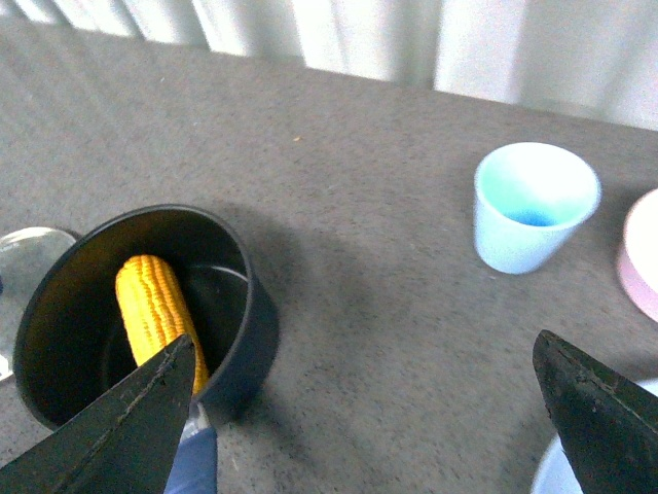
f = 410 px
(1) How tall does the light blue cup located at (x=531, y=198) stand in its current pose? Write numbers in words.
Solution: Three inches.
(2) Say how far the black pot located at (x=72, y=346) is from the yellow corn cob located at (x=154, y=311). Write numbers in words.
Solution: Three inches.
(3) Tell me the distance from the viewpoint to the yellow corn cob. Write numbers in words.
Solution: Twelve inches.
